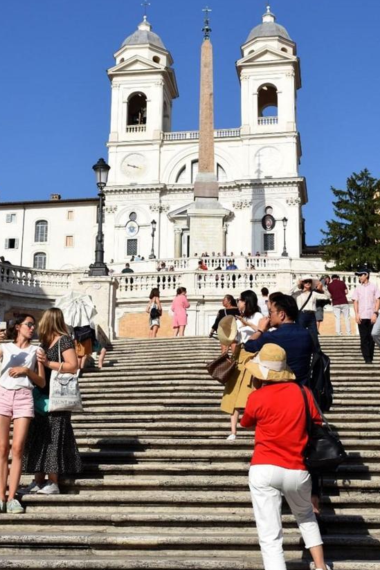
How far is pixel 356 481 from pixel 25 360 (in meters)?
3.30

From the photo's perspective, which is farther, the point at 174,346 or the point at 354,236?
the point at 354,236

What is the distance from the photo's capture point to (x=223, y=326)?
9103mm

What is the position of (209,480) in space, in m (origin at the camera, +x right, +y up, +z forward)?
(0.18, -1.85, 7.39)

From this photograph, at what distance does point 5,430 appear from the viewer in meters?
7.01

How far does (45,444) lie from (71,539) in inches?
50.3

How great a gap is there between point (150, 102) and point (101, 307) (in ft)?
155

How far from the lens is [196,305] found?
83.6 feet

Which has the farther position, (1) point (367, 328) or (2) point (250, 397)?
(1) point (367, 328)

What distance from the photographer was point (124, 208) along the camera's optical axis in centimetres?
6315

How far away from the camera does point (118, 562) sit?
19.2 feet

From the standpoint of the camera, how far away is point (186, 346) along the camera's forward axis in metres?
16.7

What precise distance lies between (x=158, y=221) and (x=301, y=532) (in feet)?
189

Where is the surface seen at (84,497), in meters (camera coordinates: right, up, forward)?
(-0.96, -1.93, 7.11)

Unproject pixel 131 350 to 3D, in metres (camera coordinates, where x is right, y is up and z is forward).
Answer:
(-1.29, -1.44, 17.27)

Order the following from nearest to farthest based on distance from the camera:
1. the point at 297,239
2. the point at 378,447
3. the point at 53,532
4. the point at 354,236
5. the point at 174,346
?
the point at 53,532
the point at 378,447
the point at 174,346
the point at 354,236
the point at 297,239

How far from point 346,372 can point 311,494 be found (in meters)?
7.26

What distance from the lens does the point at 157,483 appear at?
7.37 metres

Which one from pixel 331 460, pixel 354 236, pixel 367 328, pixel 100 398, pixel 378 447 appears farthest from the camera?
pixel 354 236

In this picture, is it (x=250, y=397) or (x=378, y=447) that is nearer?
(x=250, y=397)

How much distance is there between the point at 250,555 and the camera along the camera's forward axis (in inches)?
238

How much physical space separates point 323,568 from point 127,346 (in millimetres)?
12787

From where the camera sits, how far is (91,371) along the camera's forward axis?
1390 cm
